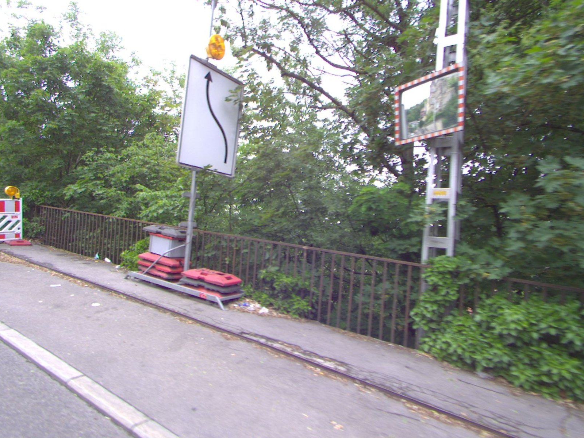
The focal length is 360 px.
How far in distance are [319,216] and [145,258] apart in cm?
316

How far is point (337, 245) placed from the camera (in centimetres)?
570

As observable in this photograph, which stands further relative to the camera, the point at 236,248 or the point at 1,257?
the point at 1,257

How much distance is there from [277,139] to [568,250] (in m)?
4.71

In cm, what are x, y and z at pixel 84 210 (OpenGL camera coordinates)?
(-507, 19, -860)

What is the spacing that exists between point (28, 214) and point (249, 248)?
7.31 m

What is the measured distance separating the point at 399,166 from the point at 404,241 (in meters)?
3.21

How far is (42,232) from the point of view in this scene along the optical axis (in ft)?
29.1

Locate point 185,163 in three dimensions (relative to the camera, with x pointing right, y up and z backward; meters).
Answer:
(-1.61, 0.81, -5.44)

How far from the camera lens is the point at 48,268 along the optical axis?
20.8 ft

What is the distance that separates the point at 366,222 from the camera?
568 cm

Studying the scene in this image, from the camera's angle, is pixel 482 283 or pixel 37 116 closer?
pixel 482 283

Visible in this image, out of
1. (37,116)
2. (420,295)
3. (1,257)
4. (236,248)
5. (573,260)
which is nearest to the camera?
(573,260)

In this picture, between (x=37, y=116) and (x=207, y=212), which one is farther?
(x=37, y=116)

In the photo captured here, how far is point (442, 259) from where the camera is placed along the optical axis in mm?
4096

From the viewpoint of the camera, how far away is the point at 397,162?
8056mm

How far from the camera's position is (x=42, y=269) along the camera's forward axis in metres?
6.29

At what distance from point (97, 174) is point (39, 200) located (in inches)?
64.7

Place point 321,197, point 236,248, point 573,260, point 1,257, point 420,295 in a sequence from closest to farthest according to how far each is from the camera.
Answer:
point 573,260 → point 420,295 → point 236,248 → point 321,197 → point 1,257

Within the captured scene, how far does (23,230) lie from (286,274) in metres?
7.63

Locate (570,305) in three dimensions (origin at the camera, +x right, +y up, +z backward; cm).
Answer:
(261, -78, -347)

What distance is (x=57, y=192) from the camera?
927 centimetres

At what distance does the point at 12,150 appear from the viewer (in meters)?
9.49
